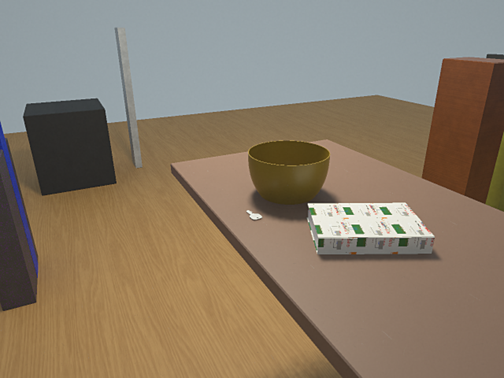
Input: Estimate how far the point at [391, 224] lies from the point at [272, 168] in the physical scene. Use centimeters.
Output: 24
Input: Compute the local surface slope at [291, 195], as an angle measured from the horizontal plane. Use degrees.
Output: 67
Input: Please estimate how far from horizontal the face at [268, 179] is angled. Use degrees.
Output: 82
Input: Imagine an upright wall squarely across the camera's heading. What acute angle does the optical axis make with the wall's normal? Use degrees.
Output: 23
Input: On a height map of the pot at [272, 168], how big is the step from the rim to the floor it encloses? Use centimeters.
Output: 9
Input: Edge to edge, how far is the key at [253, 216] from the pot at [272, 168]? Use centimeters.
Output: 5
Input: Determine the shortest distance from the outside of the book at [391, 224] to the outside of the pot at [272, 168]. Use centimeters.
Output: 5
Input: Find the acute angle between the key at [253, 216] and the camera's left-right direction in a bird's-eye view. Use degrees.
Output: 59
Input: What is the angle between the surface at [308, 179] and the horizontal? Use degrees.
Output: 84
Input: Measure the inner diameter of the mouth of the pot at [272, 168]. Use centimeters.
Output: 17
